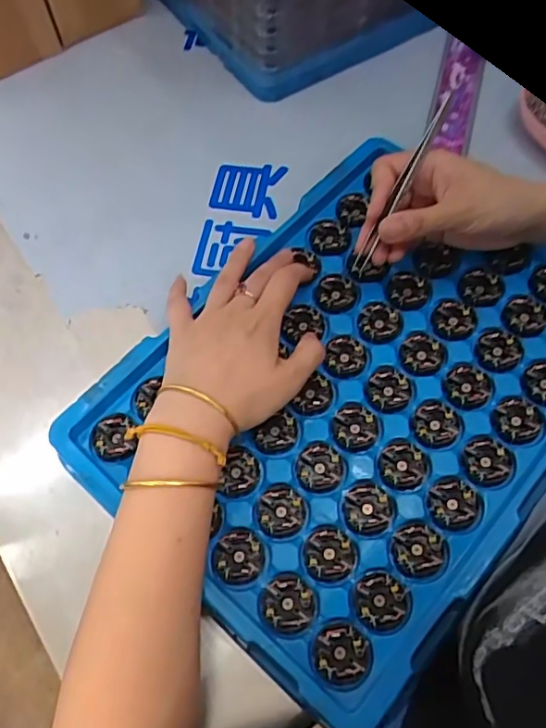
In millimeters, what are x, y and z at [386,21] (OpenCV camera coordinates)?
(109, -329, 558)

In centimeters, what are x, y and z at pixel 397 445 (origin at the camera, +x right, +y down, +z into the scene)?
(8.4, 5.5, 39.2)

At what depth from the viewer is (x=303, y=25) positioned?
512 mm

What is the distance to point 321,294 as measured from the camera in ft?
1.459

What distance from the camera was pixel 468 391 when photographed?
1.335ft

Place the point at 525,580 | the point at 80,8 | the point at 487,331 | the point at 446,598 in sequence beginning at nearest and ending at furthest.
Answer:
the point at 525,580 < the point at 446,598 < the point at 487,331 < the point at 80,8

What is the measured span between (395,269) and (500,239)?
7.7 centimetres

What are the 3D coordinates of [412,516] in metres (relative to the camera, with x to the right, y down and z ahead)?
(0.089, 0.097, 0.369)

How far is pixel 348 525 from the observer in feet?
1.209

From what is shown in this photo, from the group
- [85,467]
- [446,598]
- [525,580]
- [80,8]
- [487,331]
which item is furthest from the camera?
[80,8]

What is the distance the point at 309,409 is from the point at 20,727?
957 mm

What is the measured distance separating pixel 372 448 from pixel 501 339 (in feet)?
0.421

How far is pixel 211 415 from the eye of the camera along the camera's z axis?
34.8 cm

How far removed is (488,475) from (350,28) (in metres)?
0.427

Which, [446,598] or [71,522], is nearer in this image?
[446,598]

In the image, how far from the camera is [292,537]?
36.9 centimetres

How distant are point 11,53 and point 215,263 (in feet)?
1.098

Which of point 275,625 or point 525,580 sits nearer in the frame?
point 525,580

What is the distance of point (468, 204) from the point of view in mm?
390

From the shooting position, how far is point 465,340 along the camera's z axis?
0.424 meters

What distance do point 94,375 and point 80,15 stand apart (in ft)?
1.362

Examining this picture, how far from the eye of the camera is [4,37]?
1.868 ft

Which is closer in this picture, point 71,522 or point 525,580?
point 525,580
